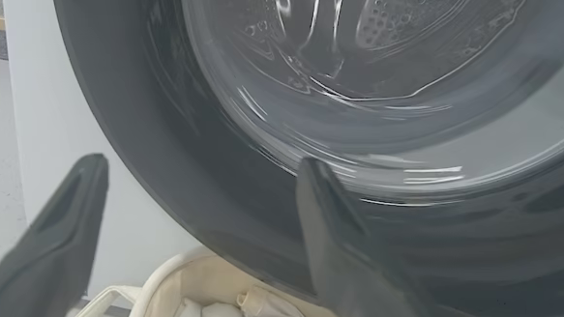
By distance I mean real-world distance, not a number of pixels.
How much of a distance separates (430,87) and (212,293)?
29.0cm

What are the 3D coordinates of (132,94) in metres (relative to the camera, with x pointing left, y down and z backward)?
(0.122, -0.052, -0.377)

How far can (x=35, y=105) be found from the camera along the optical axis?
1.376ft

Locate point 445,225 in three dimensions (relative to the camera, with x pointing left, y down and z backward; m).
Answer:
(-0.124, 0.051, -0.396)

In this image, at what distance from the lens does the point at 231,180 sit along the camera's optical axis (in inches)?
16.40

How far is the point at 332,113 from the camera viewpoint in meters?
0.449

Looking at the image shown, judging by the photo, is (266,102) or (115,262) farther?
(115,262)

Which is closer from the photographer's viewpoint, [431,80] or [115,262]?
[431,80]

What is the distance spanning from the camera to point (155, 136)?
396 millimetres

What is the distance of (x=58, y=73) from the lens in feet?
1.306

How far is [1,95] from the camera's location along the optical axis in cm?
93.3

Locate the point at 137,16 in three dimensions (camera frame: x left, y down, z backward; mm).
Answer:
(110, -108, -350)

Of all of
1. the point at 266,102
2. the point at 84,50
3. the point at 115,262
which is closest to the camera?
the point at 84,50

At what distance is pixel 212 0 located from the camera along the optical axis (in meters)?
0.375

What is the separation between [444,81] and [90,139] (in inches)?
12.78

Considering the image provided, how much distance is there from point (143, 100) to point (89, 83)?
0.151 ft

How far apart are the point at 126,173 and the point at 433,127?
0.288m

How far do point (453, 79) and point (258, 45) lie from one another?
0.557 ft

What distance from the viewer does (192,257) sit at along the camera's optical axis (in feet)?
1.524

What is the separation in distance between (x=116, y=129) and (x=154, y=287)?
0.462ft

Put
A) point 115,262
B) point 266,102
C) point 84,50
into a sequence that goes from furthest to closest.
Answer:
1. point 115,262
2. point 266,102
3. point 84,50

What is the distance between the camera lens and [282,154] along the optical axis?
0.435 metres

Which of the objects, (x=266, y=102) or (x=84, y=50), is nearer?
(x=84, y=50)
